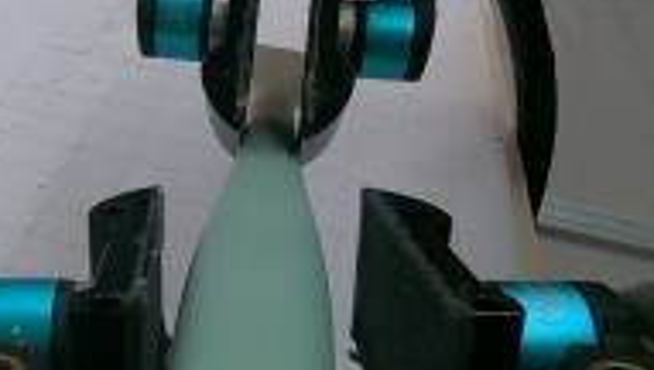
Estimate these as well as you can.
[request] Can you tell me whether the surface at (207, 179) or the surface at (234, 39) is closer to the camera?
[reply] surface at (234, 39)
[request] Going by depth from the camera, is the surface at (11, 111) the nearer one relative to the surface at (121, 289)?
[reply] No.
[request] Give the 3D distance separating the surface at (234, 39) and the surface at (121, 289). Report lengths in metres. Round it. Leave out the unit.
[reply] 0.08
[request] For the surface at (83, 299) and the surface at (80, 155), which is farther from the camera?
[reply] surface at (80, 155)
